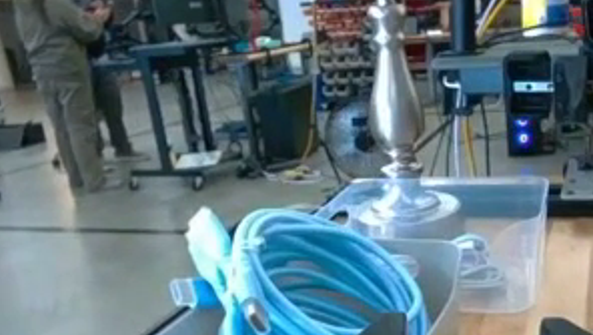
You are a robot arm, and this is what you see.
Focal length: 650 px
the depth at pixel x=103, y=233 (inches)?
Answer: 119.4 in
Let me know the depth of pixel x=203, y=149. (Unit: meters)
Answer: 3.702 m
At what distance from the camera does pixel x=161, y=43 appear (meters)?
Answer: 3.517 m
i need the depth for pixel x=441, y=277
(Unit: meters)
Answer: 0.398 m
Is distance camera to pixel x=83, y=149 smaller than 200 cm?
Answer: no
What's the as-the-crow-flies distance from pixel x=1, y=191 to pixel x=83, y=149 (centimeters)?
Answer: 59.2 cm
